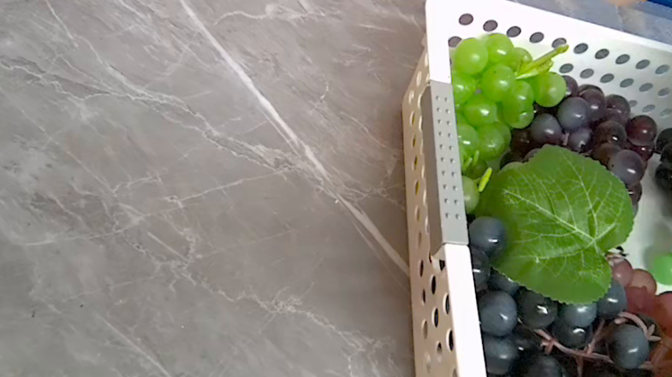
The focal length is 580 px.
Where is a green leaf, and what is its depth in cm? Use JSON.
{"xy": [561, 203], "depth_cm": 27.6}
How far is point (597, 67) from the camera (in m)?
0.354
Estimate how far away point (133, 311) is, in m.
0.254
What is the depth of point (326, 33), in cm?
37.4
